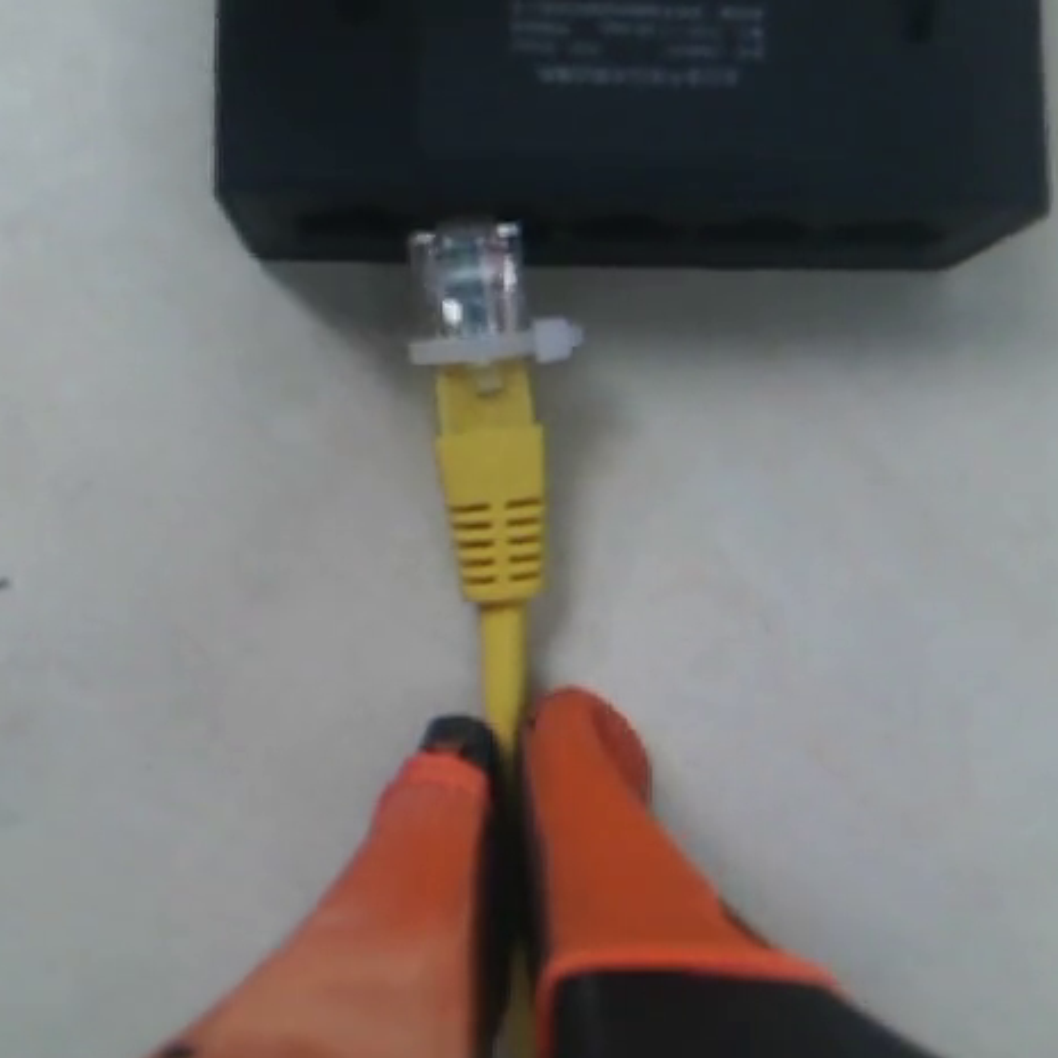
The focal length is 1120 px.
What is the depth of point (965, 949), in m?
0.130
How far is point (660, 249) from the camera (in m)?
0.125
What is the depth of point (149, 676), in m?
0.126
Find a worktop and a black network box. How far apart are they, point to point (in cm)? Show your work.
Worktop: pixel (23, 571), depth ≈ 12.6 cm
Black network box: pixel (682, 135), depth ≈ 10.9 cm
Offset across the image ≈ 8.3 cm
Depth offset = 12.6 - 10.9 = 1.7 cm
Distance = √(offset across the image² + depth offset²) = √(8.3² + 1.7²) = 8.5 cm
